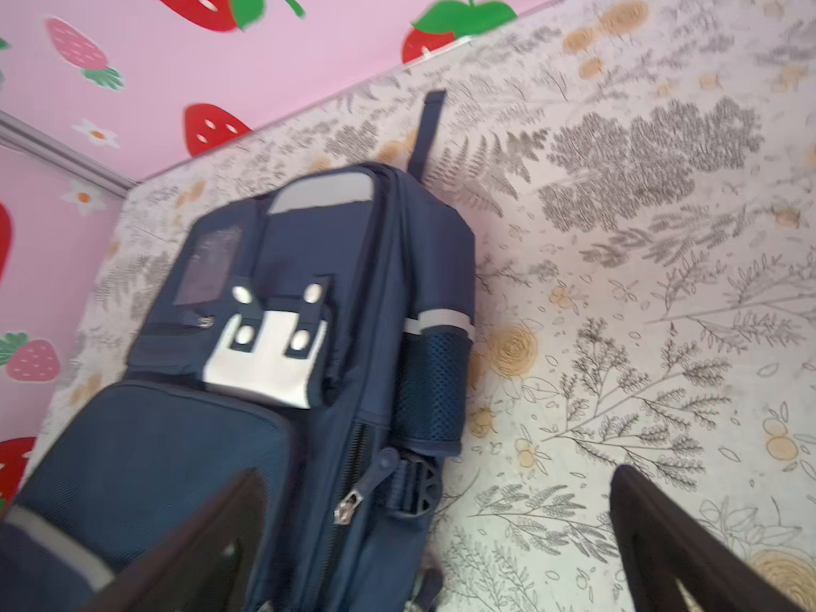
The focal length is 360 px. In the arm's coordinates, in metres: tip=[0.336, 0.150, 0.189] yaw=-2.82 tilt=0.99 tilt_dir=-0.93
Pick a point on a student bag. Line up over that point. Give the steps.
Student bag: at (264, 415)
Going straight down, the gripper lands at: (545, 475)
Offset right in the image: about -0.145 m
Offset up in the image: about 0.033 m
Image right, in the arm's axes = (cos(yaw), sin(yaw)) = (cos(-2.82), sin(-2.82)) = (-0.949, -0.316)
Image up, in the arm's axes = (-sin(yaw), cos(yaw)) = (0.316, -0.949)
Move = offset right * image right + offset up * image up = -0.145 * (-0.949, -0.316) + 0.033 * (0.316, -0.949) = (0.148, 0.015) m
Target = tip + move = (0.336, 0.150) + (0.148, 0.015) = (0.484, 0.165) m
Distance to move = sqrt(0.148^2 + 0.015^2) = 0.149 m
Already lined up (within 0.02 m)? 0.149 >= 0.02, so no
